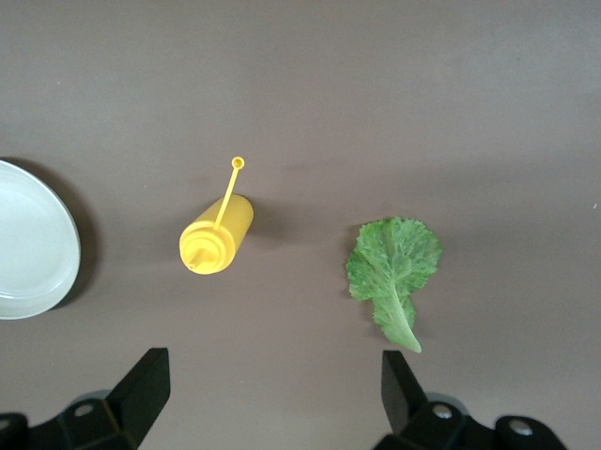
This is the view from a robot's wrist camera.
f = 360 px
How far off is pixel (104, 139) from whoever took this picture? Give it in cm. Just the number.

41.7

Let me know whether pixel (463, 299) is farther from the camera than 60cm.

no

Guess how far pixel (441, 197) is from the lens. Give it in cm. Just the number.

44.4

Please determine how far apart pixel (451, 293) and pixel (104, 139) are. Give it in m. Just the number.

0.469

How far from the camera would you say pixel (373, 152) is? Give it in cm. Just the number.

42.8

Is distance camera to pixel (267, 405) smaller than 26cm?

no

